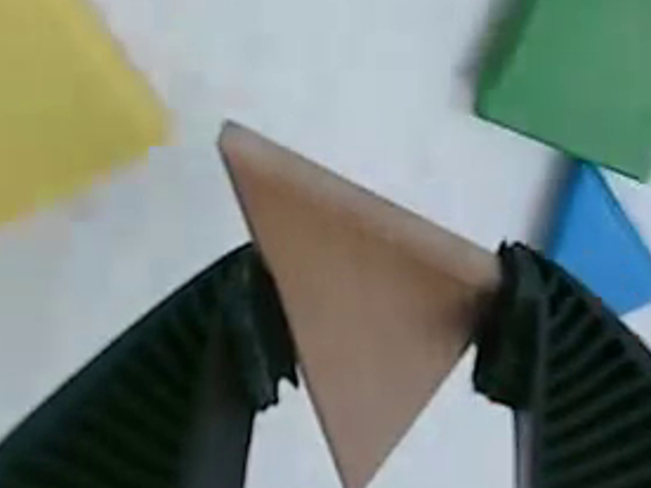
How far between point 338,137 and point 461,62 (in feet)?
0.09

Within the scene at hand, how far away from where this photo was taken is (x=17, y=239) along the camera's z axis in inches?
8.70

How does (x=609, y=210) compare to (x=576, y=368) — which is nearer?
(x=576, y=368)

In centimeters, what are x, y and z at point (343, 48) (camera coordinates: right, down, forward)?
(0.3, -3.6, 19.2)

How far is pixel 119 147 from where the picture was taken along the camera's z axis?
0.20 m

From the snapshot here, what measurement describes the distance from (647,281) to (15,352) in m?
0.13

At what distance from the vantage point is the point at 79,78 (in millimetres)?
197

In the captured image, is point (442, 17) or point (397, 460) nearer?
point (442, 17)

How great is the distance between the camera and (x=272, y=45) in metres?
0.19

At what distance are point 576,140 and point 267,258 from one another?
0.272 feet

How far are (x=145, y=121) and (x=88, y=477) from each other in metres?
0.11

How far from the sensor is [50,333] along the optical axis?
0.23 meters

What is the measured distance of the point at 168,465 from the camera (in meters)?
0.10

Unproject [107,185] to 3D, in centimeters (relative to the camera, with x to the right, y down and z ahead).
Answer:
(-4.3, -1.2, 21.2)

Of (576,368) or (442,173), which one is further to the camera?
(442,173)

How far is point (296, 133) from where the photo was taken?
0.20 metres

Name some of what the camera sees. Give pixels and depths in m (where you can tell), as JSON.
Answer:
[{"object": "tan triangle", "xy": [354, 253]}, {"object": "yellow triangle", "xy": [1, 53], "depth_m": 0.195}]

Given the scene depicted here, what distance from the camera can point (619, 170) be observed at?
189 mm
